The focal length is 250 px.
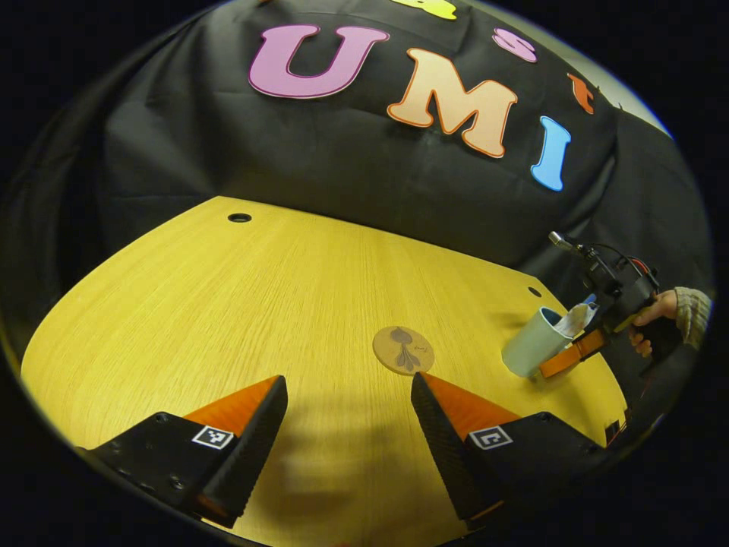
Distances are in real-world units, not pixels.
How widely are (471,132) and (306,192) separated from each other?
477 mm

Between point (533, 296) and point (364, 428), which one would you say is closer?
point (364, 428)

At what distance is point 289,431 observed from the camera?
150 millimetres

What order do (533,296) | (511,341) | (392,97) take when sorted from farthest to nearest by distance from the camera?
(533,296)
(392,97)
(511,341)

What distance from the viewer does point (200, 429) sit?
0.059m

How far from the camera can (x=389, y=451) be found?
156 mm

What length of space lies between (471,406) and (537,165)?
808mm

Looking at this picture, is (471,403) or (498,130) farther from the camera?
(498,130)

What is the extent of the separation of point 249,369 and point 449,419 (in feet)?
0.591

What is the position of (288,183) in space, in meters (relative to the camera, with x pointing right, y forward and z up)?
(-0.183, 0.543, 0.254)

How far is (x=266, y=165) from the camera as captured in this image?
1.665 ft

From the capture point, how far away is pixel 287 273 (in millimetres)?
350

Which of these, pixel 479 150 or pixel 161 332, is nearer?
pixel 161 332

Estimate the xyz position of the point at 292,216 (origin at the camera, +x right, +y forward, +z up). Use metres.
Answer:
(-0.171, 0.551, 0.155)

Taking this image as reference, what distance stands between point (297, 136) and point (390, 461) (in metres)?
0.667

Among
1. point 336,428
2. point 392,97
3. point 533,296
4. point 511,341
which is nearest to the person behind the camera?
point 336,428

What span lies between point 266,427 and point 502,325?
448 mm

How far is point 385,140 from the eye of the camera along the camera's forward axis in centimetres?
50.4

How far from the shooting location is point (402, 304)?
372 mm

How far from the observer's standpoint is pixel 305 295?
1.042 ft

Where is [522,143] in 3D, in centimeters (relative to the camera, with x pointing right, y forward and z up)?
(47.7, 51.4, 44.2)

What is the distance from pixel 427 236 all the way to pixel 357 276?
0.340 metres

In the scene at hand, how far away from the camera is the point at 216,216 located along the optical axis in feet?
1.457
